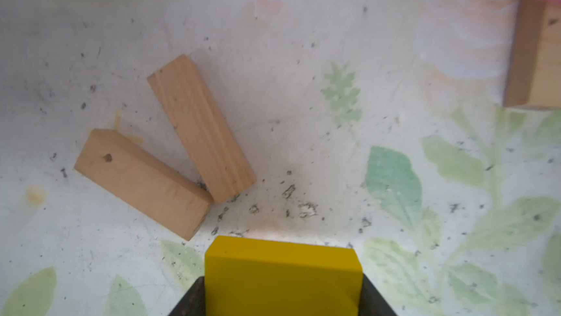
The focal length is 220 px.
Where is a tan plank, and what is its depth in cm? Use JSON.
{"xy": [114, 162], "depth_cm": 12.2}
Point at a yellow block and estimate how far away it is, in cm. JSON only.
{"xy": [276, 285], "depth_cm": 8.3}
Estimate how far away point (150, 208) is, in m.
0.12
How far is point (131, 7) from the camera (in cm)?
12.8
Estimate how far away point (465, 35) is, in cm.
12.8
